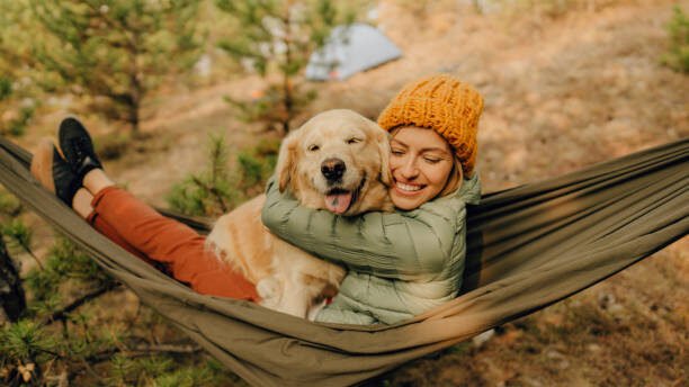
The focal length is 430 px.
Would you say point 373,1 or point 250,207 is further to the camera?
point 373,1

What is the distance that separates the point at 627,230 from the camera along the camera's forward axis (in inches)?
64.7

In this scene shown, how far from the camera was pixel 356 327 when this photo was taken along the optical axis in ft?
5.14

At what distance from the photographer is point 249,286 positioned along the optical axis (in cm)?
213

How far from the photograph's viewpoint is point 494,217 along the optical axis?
2.13 meters

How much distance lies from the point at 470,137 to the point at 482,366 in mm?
1593

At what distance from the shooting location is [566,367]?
8.13ft

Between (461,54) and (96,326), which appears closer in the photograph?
(96,326)

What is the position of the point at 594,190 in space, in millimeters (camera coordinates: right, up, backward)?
(1207, 14, -2074)

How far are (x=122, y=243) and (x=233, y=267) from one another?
1.98ft

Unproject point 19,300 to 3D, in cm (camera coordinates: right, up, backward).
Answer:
(-160, -53, -212)

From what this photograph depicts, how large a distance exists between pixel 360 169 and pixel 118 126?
718cm

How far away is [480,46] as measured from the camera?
27.8 feet

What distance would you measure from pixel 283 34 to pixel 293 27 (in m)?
0.14

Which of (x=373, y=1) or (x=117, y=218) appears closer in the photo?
(x=117, y=218)

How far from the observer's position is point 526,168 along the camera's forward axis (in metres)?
4.80

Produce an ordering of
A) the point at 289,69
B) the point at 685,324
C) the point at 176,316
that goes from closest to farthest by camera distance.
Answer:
the point at 176,316 < the point at 685,324 < the point at 289,69

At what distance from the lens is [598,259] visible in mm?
1419

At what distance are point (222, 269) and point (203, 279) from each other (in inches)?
4.3

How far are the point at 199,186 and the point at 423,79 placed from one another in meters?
1.65

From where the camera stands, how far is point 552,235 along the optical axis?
209 cm

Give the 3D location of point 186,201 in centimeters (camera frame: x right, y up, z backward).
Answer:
(-106, -6, -288)

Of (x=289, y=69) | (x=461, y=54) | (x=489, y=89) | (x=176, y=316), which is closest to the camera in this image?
(x=176, y=316)
